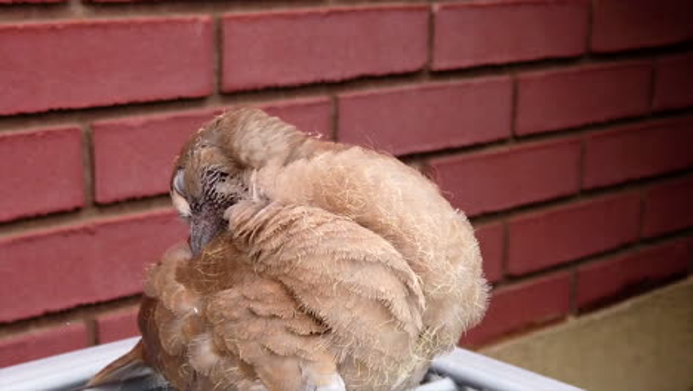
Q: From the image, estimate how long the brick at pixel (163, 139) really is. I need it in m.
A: 0.20m.
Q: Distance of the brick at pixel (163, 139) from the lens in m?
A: 1.25m.
